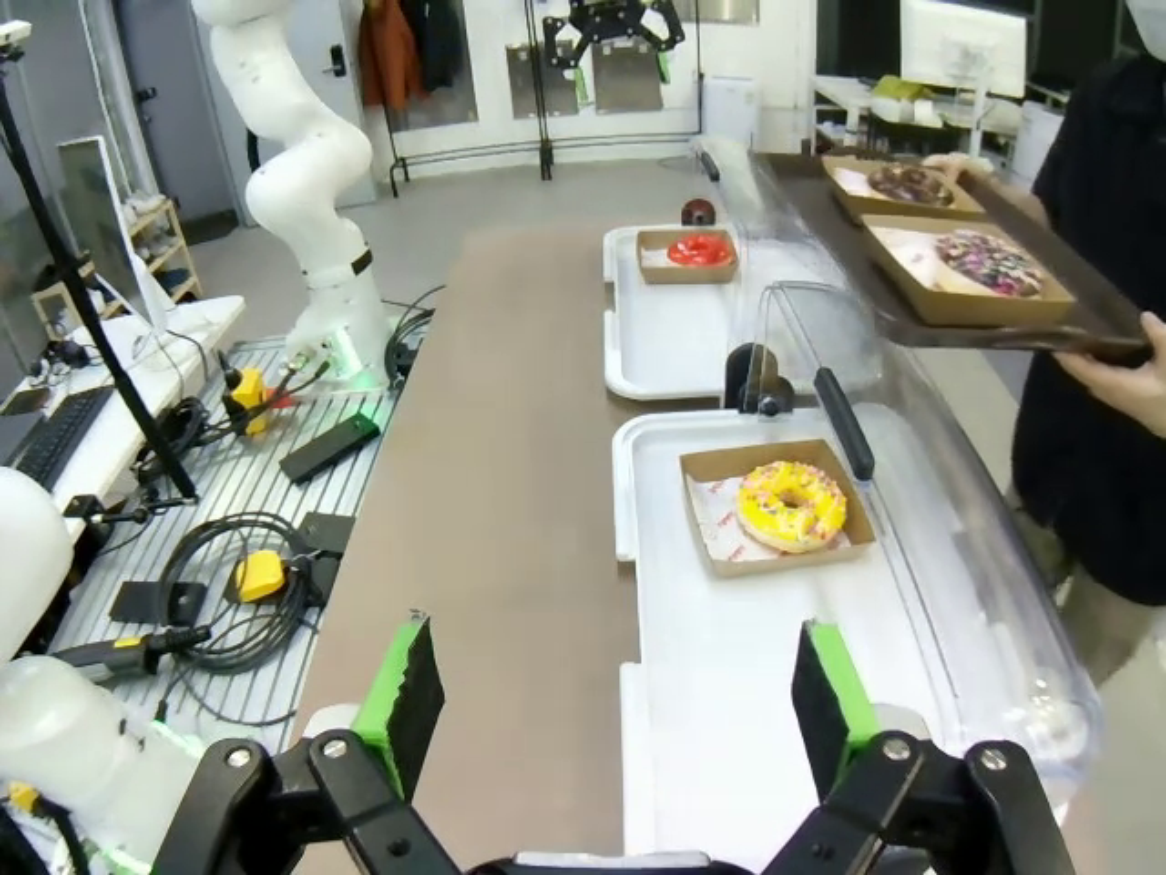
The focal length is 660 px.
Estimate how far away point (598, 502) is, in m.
0.61
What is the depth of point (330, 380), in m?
1.03
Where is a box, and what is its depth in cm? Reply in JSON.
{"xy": [735, 555], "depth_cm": 52.9}
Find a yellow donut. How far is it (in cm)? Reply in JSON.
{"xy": [791, 505], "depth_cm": 54.2}
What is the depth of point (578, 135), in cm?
385.2
